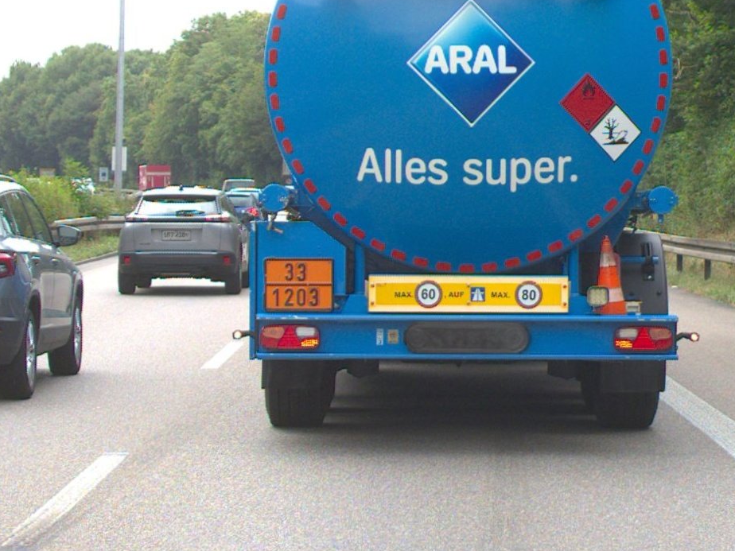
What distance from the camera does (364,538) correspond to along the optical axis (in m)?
11.7

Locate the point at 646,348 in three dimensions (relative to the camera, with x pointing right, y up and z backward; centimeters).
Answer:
(151, -39, -1476)

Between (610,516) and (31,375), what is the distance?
710cm

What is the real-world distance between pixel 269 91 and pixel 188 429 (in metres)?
2.97

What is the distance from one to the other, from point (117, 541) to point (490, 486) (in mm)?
3193

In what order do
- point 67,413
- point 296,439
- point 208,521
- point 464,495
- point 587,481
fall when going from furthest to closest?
point 67,413 → point 296,439 → point 587,481 → point 464,495 → point 208,521

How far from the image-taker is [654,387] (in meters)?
15.9

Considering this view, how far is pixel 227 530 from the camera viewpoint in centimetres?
1194

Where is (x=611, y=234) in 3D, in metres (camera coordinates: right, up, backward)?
(1.36, 0.22, -15.15)

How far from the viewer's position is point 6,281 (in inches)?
715

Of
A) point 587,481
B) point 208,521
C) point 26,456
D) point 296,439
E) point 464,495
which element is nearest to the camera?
point 208,521

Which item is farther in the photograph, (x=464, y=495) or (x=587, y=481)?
(x=587, y=481)

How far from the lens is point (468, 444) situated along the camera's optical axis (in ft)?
52.7

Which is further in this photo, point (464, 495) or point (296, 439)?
point (296, 439)

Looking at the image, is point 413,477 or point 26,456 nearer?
point 413,477

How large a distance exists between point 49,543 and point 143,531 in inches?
23.5

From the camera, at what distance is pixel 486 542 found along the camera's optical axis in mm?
11596

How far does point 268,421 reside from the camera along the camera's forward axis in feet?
58.0

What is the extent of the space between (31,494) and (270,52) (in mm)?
3085

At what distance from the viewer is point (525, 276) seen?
1516 centimetres

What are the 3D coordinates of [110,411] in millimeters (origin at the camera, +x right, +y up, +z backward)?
(-1726, -910, -18444)

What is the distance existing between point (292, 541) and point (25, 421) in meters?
6.42

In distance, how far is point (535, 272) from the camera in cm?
1508
